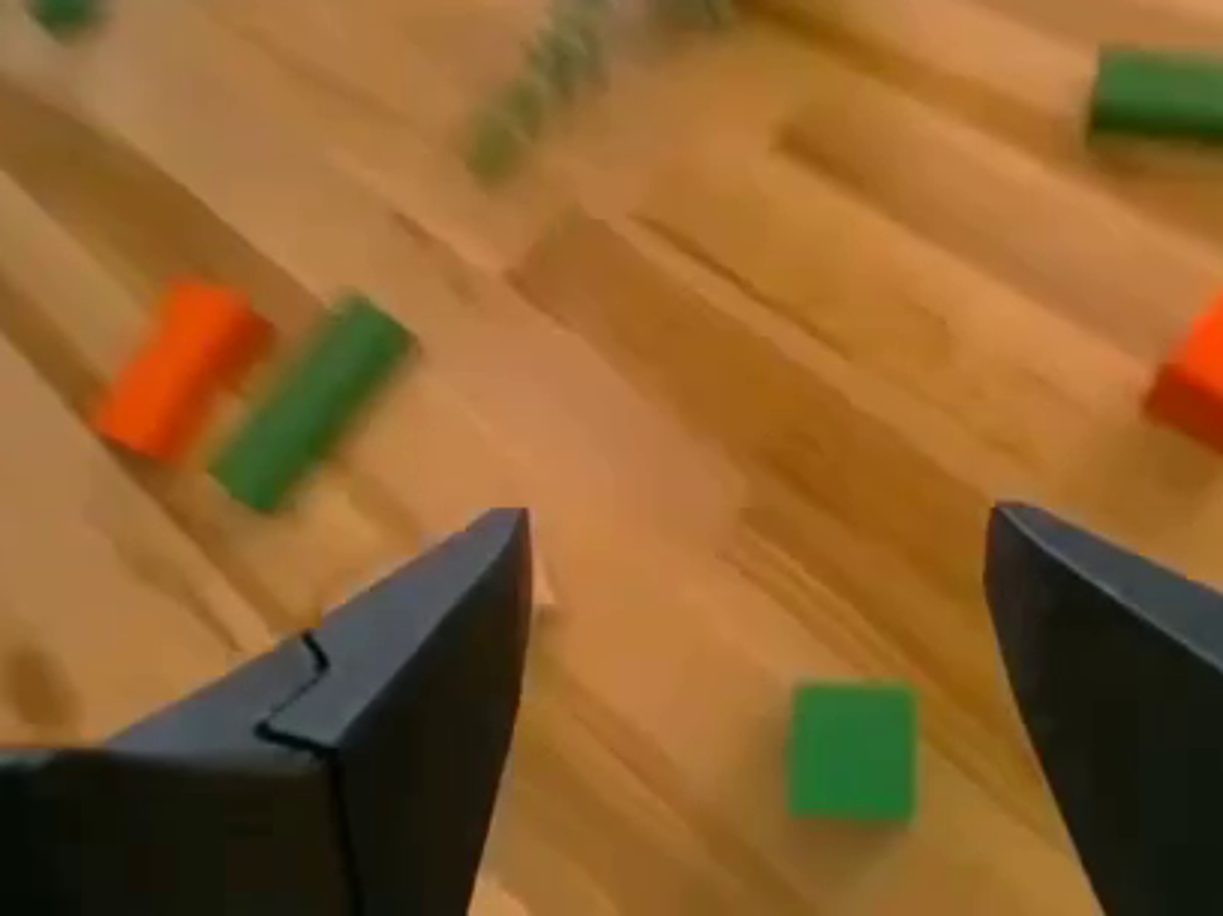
Is it wrong to say the green cube @ 854,719 isn't to the right of the green bar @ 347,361?
yes

Which side of the green cube @ 854,719, right or left as the camera sees it, would you poke so that it slides farther from the green bar?
left

If pixels are streamed from the bottom row upward, does the green bar arrive before the green cube @ 854,719?
no

